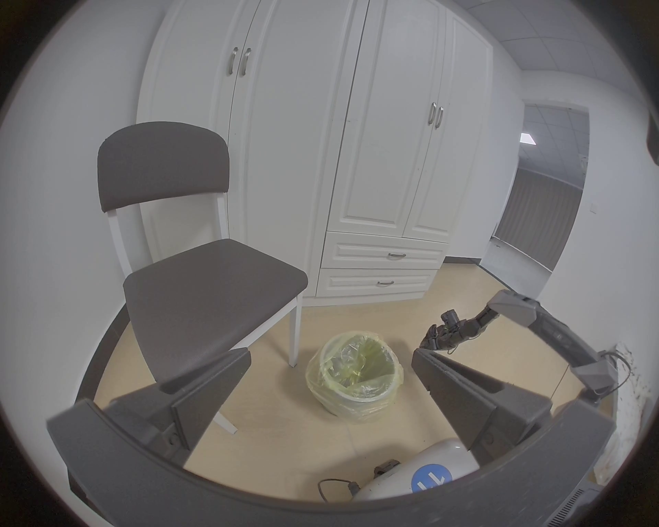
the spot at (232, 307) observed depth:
31 centimeters
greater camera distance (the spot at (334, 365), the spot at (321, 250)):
the spot at (321, 250)
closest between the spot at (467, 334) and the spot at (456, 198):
the spot at (467, 334)
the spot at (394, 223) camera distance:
80 centimeters
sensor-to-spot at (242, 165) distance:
54 centimeters
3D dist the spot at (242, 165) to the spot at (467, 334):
94 centimeters
